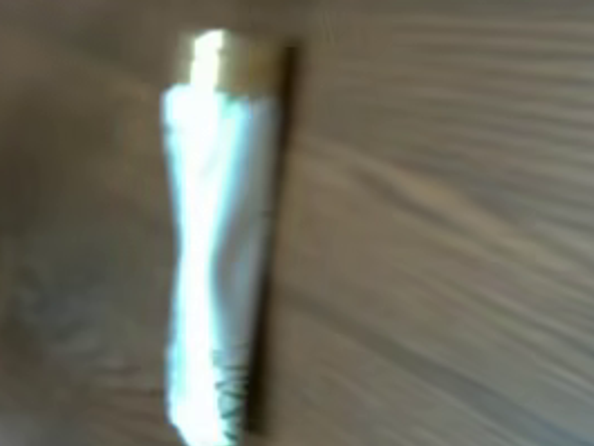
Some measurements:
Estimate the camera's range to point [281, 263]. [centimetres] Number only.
35.6
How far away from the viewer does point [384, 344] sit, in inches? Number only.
12.5
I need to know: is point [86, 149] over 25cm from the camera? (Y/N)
Y
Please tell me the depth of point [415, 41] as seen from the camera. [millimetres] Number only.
297
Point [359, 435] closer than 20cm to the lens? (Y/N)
N
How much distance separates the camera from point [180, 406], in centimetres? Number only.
36.5
